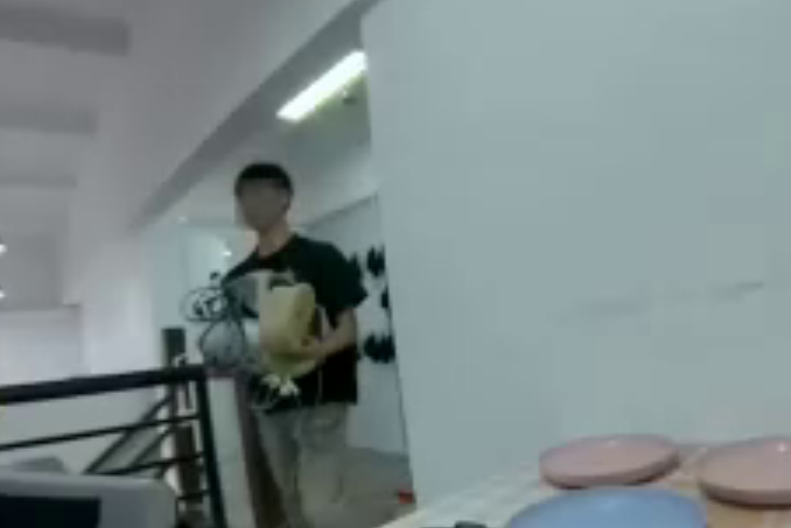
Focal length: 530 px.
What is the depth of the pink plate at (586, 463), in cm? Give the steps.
Real size ≈ 24.6 cm
Opposite edges: (540, 467), (676, 456)
Size in pixels = √((676 - 540)² + (467 - 456)²) = 136 px
Depth = focal length × real size / size in pixels = 530 × 24.6 / 136 = 95.9 cm
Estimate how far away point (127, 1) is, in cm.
344.4
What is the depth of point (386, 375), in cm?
394.6
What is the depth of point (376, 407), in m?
4.06
